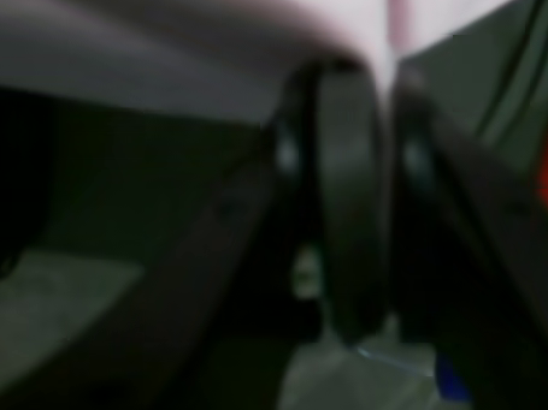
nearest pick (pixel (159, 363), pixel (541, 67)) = pixel (159, 363)
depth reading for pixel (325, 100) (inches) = 4.0
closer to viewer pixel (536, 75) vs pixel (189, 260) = pixel (189, 260)
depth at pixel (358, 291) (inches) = 3.9
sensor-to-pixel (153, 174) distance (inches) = 7.9
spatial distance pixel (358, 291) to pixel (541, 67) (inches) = 4.9
